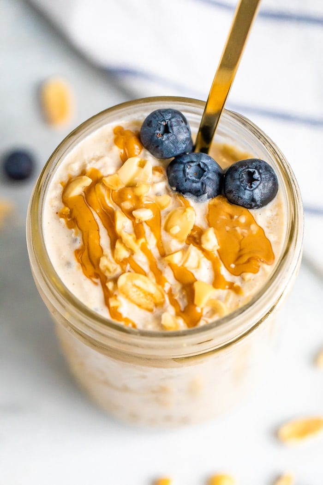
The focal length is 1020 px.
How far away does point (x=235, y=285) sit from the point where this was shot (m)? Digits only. 0.295
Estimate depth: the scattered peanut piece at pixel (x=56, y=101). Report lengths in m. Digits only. 0.406
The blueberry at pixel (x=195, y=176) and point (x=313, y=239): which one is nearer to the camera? blueberry at pixel (x=195, y=176)
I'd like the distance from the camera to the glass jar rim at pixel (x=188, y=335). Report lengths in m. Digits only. 0.286
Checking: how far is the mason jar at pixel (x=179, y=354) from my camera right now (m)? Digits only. 0.295
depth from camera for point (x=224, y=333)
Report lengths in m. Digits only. 0.294
